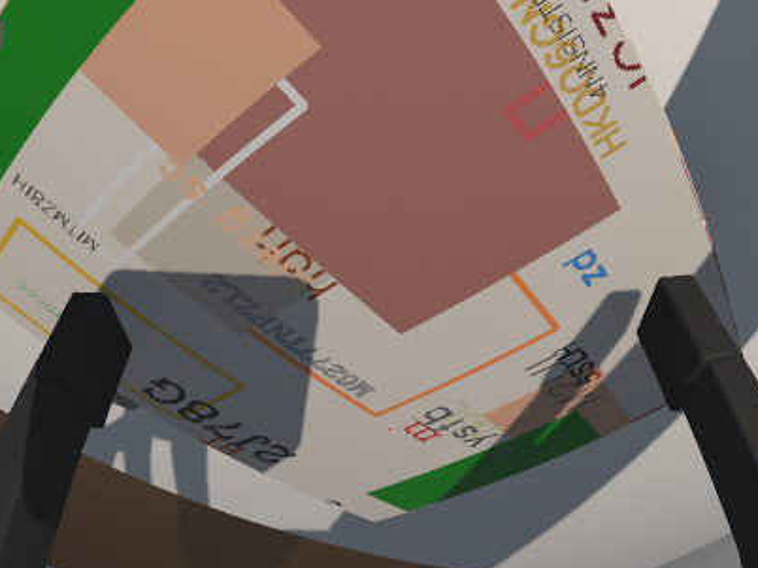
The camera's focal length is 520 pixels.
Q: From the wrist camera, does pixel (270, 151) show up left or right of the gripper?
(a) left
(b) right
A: a
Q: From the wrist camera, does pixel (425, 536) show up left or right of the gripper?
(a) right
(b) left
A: a
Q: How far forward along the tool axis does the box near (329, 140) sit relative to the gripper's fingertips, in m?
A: 0.008 meters
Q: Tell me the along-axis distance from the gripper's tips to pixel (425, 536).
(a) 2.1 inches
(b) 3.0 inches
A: a
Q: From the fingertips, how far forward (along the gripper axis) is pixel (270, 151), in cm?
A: 0.8 centimeters
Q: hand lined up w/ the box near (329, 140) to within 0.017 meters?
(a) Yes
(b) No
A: b
